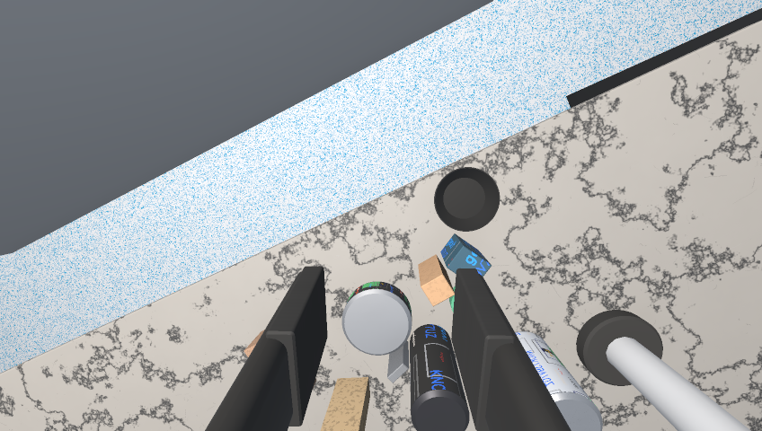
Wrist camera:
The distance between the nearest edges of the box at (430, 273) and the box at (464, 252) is 6 millimetres.
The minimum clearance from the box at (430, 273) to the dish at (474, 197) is 40 millimetres.
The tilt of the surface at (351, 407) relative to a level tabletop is 90°.
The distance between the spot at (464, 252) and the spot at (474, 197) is 84 millimetres.
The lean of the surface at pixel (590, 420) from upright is 90°.
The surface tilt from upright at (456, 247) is 1°.
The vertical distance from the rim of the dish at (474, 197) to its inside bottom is 18 millimetres.
